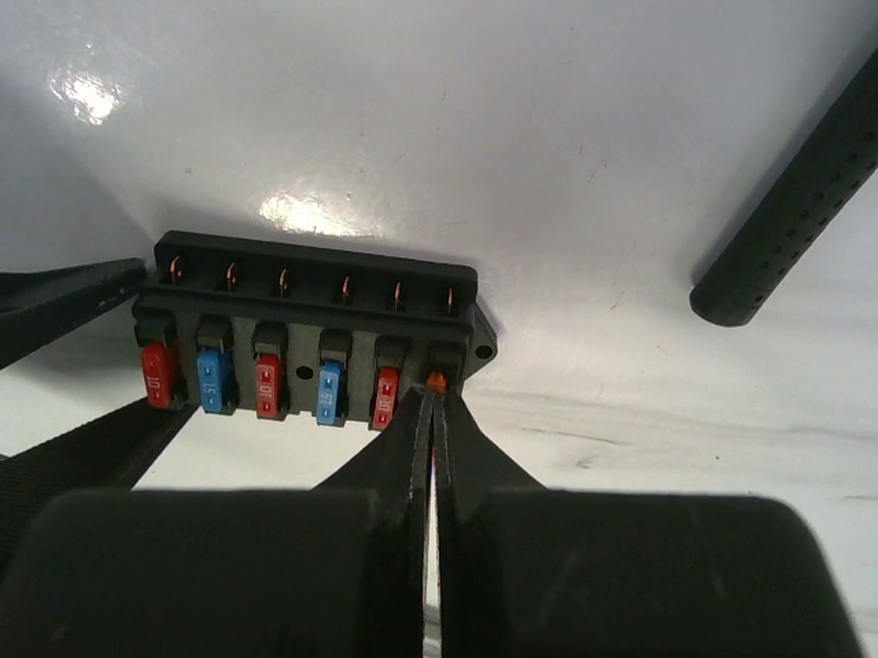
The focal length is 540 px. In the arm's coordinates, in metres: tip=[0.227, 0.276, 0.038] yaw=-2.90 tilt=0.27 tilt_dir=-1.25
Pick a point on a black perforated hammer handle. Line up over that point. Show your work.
Black perforated hammer handle: at (837, 158)
Spot straight below the gripper: (424, 373)
Gap right in the image ≈ 0.099 m
Gap up in the image ≈ 0.061 m
Image right, in the arm's axes = (cos(yaw), sin(yaw)) = (cos(-2.90), sin(-2.90)) = (-0.971, -0.239)
Image up, in the arm's axes = (-sin(yaw), cos(yaw)) = (0.239, -0.971)
Move = gap right × image right + gap up × image up = 0.099 × (-0.971, -0.239) + 0.061 × (0.239, -0.971) = (-0.082, -0.083) m
Goal = tip + move = (0.227, 0.276) + (-0.082, -0.083) = (0.145, 0.193) m
Distance to move = √((-0.082)² + (-0.083)²) = 0.117 m
Lined up to begin with (within 0.02 m)? 0.117 ≥ 0.02, so no
